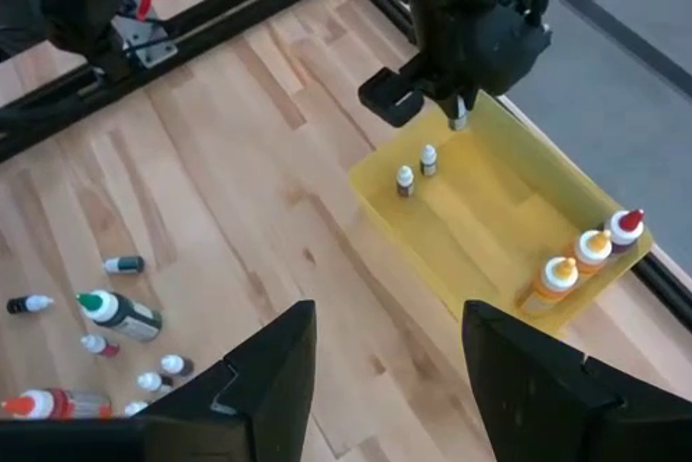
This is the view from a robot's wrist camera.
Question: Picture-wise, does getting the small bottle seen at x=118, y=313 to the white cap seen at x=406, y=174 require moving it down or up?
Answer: Up.

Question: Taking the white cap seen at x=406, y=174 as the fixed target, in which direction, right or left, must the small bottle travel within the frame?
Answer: Right.

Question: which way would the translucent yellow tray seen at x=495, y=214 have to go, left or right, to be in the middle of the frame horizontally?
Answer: Left.

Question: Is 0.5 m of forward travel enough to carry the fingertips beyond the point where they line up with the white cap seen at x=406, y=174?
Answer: Yep.

